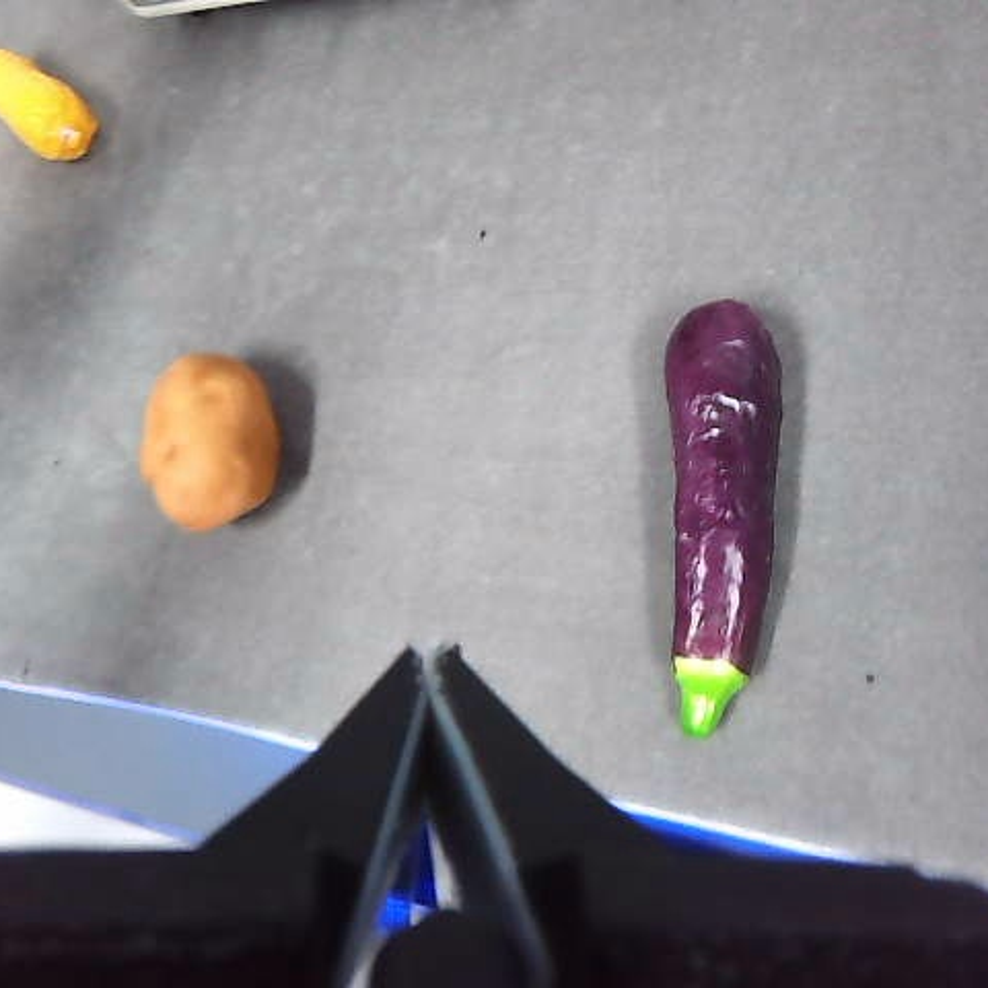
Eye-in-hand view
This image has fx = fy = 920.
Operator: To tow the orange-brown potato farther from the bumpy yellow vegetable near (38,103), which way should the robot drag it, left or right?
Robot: right
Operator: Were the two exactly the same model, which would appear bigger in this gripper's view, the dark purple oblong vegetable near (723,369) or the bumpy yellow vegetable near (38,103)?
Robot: the dark purple oblong vegetable
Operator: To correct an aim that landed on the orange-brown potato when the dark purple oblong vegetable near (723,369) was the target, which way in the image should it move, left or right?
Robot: right
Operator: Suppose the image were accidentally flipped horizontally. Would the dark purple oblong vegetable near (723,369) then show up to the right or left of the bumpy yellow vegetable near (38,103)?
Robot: left
